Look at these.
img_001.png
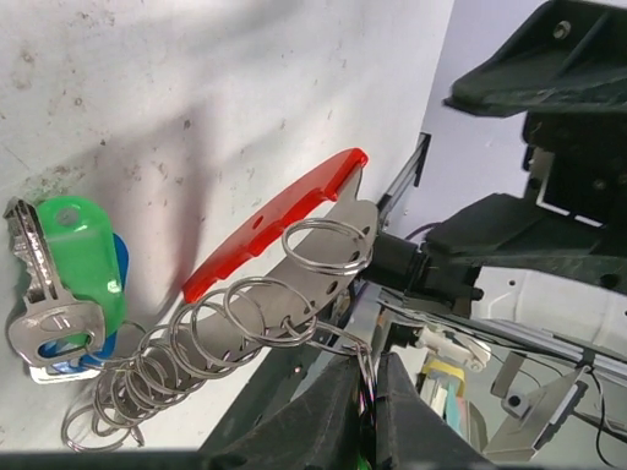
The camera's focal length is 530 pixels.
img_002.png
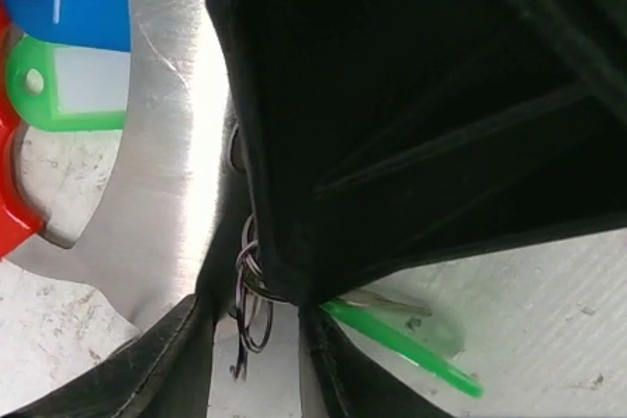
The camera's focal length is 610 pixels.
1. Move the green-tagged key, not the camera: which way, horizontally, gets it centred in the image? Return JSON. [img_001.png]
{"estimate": "right"}
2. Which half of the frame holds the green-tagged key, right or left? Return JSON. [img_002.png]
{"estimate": "left"}
